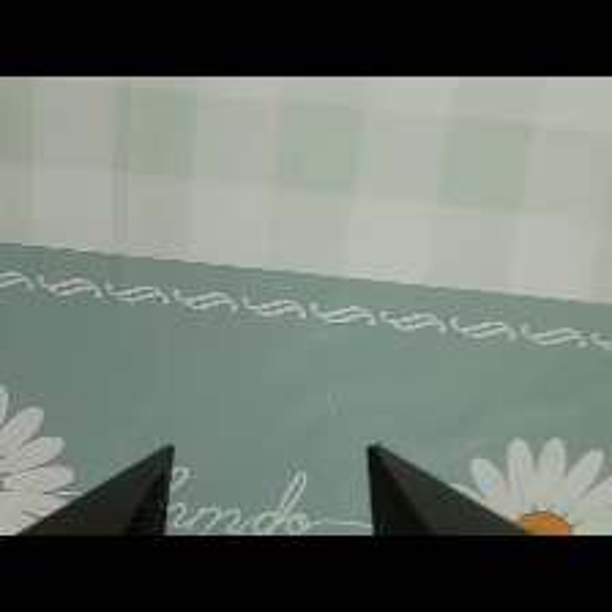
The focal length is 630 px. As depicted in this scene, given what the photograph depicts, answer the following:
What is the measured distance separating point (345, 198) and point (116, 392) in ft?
0.509

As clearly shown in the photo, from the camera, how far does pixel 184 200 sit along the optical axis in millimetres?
314

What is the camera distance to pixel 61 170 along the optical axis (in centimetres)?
31.4

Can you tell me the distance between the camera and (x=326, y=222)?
0.313m

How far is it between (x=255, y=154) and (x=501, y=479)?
21.2cm

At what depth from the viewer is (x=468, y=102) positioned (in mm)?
298

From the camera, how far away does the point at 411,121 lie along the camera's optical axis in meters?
0.301

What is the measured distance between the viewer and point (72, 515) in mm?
140

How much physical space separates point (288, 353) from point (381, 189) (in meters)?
0.094

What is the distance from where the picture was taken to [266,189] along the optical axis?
1.020 ft

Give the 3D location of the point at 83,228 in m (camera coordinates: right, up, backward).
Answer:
(-0.093, 0.057, -0.319)

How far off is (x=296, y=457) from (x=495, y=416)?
0.349 ft

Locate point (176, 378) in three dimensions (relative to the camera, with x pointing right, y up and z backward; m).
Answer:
(-0.047, -0.020, -0.326)

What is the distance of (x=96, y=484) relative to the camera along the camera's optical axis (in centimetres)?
34.5

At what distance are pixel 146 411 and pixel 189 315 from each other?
0.056 meters

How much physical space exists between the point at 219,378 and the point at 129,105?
142 millimetres

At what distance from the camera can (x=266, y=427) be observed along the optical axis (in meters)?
0.328

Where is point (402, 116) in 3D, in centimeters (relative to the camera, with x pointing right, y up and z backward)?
(6.6, 10.8, -30.0)
